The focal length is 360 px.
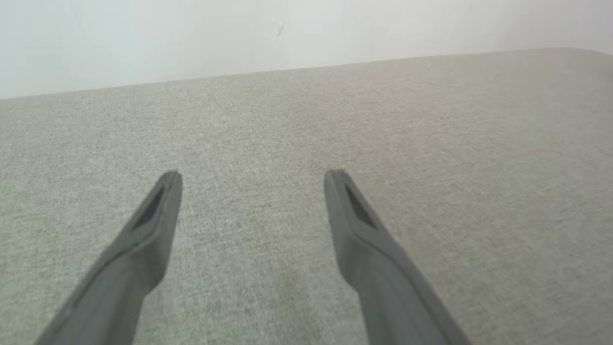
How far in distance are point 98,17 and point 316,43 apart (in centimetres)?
30.3

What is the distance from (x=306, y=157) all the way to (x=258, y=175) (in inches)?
1.33

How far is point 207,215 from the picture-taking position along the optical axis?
0.156 meters

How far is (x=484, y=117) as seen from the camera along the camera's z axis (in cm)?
27.7

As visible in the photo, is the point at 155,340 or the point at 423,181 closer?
the point at 155,340

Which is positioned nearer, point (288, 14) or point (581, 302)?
point (581, 302)

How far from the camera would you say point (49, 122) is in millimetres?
214

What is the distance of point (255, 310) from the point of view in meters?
0.125

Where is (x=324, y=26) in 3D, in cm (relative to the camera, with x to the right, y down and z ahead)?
(2.6, -21.5, 53.1)

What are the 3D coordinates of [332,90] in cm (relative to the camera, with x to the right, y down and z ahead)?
(2.0, -6.8, 29.8)

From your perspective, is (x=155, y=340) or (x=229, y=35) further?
(x=229, y=35)

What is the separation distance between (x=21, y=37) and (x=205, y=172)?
36.2 centimetres

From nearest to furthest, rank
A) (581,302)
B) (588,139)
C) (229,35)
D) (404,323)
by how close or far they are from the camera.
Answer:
(404,323) → (581,302) → (588,139) → (229,35)

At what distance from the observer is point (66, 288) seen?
0.384 ft

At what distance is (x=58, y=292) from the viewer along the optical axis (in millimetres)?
115

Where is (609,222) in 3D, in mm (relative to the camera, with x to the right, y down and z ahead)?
(150, 25, 194)

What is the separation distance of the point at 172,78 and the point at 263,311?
1.374 ft

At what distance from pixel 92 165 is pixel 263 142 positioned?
3.83 inches

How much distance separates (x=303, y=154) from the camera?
206mm

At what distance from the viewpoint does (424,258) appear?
0.513 ft

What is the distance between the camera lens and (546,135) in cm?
26.2

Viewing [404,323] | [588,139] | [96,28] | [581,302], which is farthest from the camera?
[96,28]

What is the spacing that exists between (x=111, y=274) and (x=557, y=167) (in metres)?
0.247
